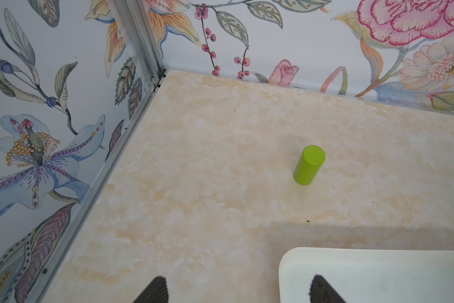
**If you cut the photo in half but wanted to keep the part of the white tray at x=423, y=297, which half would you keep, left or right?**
Right

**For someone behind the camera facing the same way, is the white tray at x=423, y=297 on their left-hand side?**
No

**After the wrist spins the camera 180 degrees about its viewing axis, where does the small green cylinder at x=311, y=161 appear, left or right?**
Left

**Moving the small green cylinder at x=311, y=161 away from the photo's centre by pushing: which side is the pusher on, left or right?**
Left

